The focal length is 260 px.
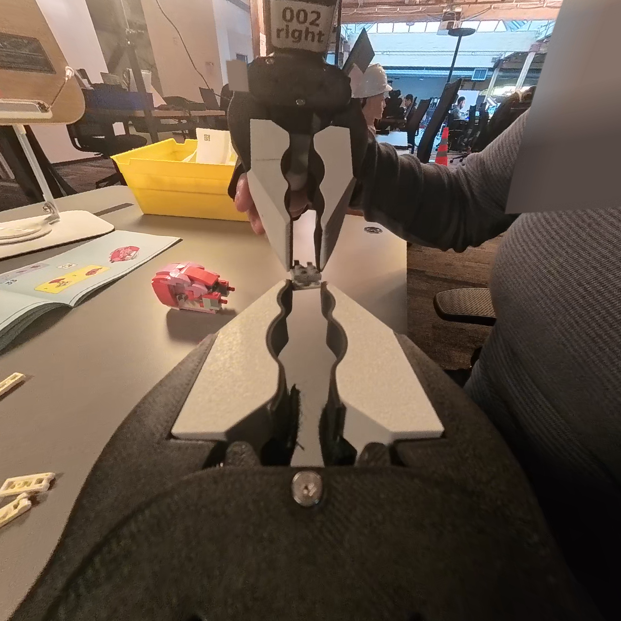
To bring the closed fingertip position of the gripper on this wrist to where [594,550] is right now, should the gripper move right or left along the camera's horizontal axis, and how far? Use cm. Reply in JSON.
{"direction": "right", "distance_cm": 16.7}

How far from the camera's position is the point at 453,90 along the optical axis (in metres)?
1.566

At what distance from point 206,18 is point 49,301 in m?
6.541

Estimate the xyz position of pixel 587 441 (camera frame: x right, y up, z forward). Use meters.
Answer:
(0.163, -0.077, 0.153)

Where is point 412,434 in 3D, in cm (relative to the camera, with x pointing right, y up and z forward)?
(2.5, -3.0, 6.4)

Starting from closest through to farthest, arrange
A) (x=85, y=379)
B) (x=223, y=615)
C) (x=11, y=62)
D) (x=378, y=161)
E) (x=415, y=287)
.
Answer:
(x=223, y=615) → (x=85, y=379) → (x=378, y=161) → (x=11, y=62) → (x=415, y=287)

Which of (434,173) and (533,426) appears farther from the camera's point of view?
(434,173)

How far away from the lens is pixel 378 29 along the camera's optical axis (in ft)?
15.945

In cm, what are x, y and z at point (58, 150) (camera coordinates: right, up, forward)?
(-346.7, 220.7, 358.8)

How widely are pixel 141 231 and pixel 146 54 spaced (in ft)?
19.683

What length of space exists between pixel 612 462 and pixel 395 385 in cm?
16.5

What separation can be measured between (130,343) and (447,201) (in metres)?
0.382

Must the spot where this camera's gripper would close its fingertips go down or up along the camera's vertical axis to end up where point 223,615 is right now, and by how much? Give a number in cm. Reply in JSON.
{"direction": "down", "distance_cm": 5.8}

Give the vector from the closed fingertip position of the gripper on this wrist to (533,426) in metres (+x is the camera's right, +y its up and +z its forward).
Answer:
(0.163, -0.100, 0.039)

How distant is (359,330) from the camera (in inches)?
3.86

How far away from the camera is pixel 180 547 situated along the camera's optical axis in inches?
1.69

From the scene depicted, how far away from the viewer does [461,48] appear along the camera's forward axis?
4589mm

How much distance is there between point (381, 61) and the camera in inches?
196.17

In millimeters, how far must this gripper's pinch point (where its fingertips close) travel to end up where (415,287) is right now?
1613

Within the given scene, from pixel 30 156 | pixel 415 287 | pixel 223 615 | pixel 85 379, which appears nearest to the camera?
pixel 223 615

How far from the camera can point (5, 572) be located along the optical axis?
122 mm

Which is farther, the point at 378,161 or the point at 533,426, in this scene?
the point at 378,161

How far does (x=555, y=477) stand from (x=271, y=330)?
0.220 meters

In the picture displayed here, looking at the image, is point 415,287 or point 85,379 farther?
point 415,287

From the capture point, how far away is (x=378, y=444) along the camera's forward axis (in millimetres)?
61

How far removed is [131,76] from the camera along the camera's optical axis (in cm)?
168.8

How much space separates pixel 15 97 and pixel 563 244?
2.142 feet
